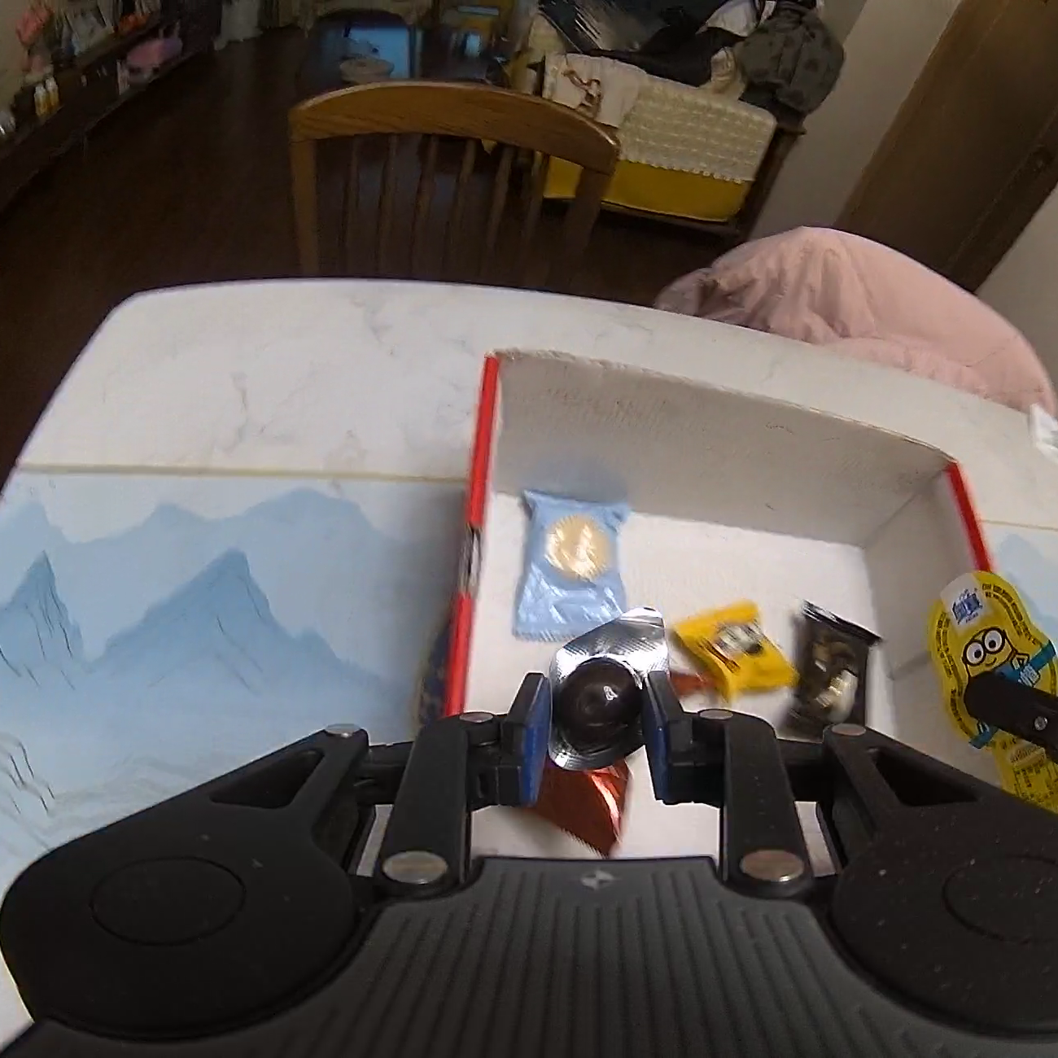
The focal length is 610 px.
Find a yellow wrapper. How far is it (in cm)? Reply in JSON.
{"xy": [725, 640], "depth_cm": 32.0}
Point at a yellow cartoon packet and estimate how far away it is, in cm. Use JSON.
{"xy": [983, 630], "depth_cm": 20.0}
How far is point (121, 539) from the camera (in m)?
0.274
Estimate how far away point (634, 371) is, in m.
0.281
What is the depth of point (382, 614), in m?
0.302
